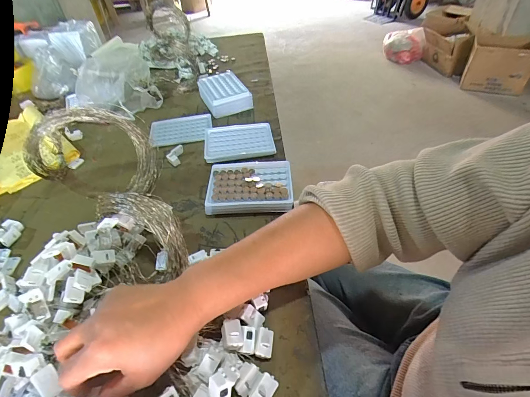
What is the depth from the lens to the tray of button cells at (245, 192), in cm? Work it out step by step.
Edge pixels: (206, 190), (292, 186)
True size across the line of sight ≈ 13.8 cm
Size in pixels = √((292 − 206)² + (190 − 186)²) = 86 px
Focal length ≈ 290 px
Distance = focal length × true size ÷ size in pixels = 290 × 13.8 ÷ 86 = 46.5 cm
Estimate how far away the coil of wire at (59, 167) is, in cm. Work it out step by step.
Edge pixels: (26, 139), (157, 160)
True size across the line of sight ≈ 21.5 cm
Size in pixels = √((157 − 26)² + (160 − 139)²) = 133 px
Distance = focal length × true size ÷ size in pixels = 290 × 21.5 ÷ 133 = 46.9 cm
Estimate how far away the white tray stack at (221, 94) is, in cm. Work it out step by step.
Edge pixels: (202, 100), (247, 88)
True size across the line of sight ≈ 11.2 cm
Size in pixels = √((247 − 202)² + (100 − 88)²) = 47 px
Distance = focal length × true size ÷ size in pixels = 290 × 11.2 ÷ 47 = 69.1 cm
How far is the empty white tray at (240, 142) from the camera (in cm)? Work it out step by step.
Edge pixels: (204, 146), (273, 137)
True size across the line of sight ≈ 13.3 cm
Size in pixels = √((273 − 204)² + (146 − 137)²) = 70 px
Distance = focal length × true size ÷ size in pixels = 290 × 13.3 ÷ 70 = 55.1 cm
